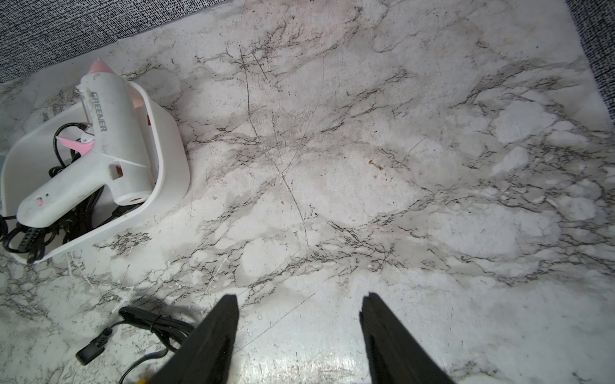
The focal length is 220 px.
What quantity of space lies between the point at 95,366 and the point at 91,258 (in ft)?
0.45

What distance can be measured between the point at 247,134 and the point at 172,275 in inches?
8.17

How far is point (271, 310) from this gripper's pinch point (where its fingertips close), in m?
0.19

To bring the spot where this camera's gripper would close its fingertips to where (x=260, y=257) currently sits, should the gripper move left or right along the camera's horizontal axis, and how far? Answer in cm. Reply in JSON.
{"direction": "left", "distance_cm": 5.0}

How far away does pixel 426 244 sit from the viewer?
238 mm

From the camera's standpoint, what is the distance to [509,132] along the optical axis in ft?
0.78

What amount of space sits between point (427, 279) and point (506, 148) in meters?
0.16

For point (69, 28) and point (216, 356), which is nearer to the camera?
point (216, 356)

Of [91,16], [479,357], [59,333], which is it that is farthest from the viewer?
[91,16]

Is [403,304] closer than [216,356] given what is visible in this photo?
No

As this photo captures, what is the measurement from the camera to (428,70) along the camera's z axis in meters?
0.26

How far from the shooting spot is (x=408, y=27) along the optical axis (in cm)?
27.2

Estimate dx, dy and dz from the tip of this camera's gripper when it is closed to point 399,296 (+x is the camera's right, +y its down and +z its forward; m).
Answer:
(0.109, 0.062, 0.141)

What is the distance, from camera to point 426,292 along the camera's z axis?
0.761 feet

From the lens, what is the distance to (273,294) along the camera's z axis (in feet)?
0.86

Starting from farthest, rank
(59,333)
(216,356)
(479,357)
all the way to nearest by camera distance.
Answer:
(59,333) > (479,357) > (216,356)

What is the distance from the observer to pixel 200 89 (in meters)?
0.32

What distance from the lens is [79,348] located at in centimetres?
30.7

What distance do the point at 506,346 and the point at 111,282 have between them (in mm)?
486

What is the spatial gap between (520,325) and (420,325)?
0.09m

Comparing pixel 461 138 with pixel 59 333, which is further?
pixel 59 333

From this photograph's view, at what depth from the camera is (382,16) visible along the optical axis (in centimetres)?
28.1

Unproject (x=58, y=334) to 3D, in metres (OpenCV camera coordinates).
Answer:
(-0.356, 0.204, 0.316)

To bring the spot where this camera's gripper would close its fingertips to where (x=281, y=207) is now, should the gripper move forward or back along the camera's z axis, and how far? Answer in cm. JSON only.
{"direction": "forward", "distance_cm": 18.0}

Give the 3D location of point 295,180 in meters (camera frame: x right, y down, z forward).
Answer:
(-0.006, -0.008, 0.276)

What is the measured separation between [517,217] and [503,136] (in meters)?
0.08

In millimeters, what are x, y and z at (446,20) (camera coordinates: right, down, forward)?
(182, -192, 264)
